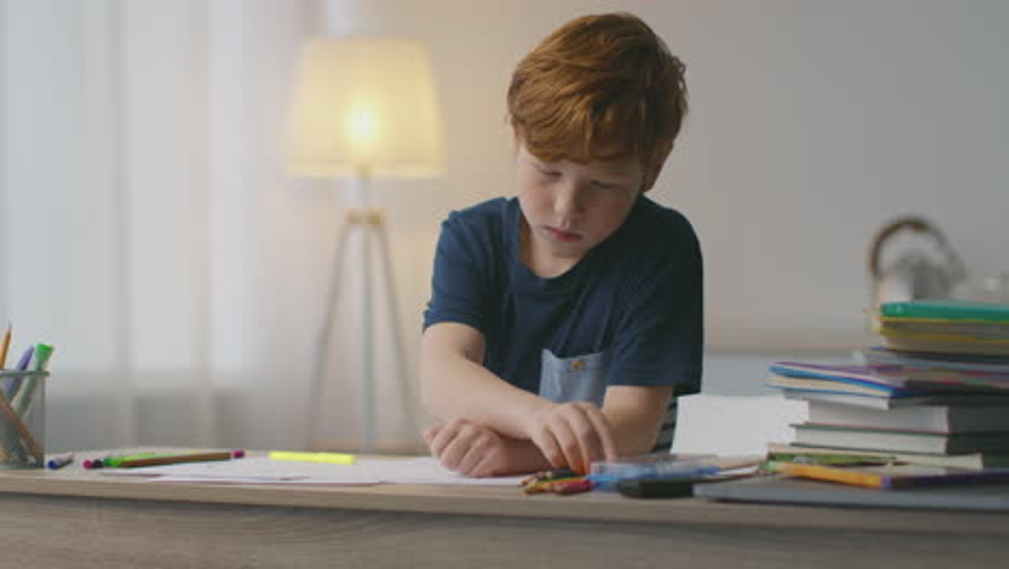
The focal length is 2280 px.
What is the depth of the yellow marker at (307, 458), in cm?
248.2
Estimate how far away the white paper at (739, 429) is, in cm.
269.5
